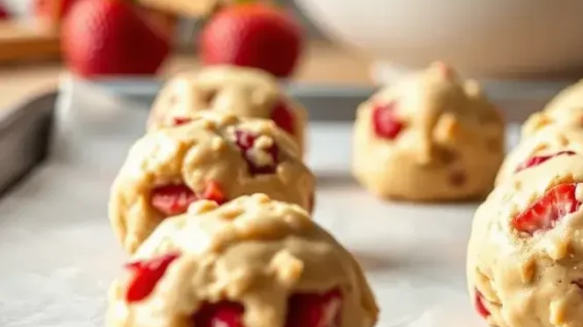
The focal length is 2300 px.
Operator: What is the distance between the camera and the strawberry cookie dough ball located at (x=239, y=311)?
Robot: 409 mm
